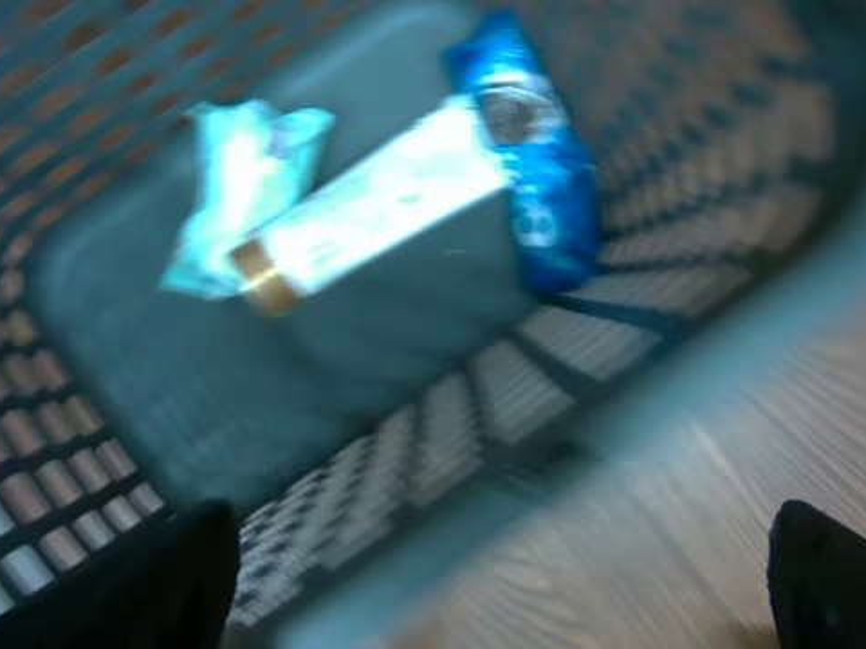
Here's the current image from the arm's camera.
To point my fingers straight at the blue Oreo pack, up or down in my image?
up
Describe the move, relative to the hand, that would put the fingertips at the pale mint-green crinkly packet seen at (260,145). Round it.
15 cm left / 1 cm up / 30 cm forward
Must the jaws be moved left so they line up with the basket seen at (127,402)? True or false?
true
Forward gap along the gripper's pointing direction between gripper tips and the blue Oreo pack? Round it.
32 cm
